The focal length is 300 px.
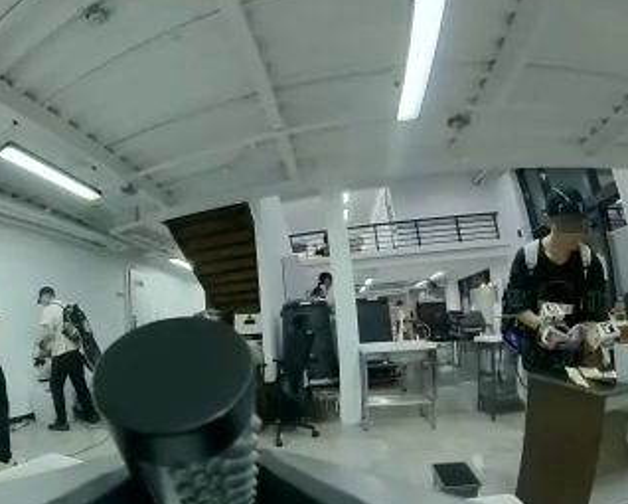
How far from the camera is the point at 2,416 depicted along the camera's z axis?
116.4 cm

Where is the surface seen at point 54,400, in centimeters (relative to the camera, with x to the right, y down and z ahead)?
(-276.8, 160.2, 216.5)

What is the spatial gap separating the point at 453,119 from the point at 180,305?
5640 millimetres

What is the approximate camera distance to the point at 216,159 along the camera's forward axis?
10.703 ft

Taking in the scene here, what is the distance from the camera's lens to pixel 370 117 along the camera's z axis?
293.2 cm

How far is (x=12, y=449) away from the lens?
135.2cm

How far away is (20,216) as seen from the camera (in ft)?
7.84

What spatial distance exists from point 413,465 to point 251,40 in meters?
3.05

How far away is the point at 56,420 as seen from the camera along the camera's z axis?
2.17m

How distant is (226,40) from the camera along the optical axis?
1861 mm

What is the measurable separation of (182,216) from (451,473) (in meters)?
4.31

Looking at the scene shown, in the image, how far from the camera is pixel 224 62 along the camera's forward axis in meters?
2.04

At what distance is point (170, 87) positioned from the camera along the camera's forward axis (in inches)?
83.05

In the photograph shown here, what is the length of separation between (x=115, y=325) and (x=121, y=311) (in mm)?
303

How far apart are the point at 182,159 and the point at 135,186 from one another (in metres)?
0.60

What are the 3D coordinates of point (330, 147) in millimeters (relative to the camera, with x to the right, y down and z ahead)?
(218, -1168, 3467)

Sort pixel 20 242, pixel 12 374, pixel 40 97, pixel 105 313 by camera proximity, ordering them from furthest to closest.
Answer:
pixel 105 313 → pixel 20 242 → pixel 12 374 → pixel 40 97

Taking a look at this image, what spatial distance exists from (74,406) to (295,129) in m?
3.93

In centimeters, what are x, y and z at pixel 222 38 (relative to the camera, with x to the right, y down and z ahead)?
(-51.4, -148.6, 183.4)

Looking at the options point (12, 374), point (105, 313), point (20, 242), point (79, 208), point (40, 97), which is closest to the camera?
point (40, 97)

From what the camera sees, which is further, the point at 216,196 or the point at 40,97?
the point at 216,196

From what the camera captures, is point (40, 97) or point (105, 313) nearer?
point (40, 97)
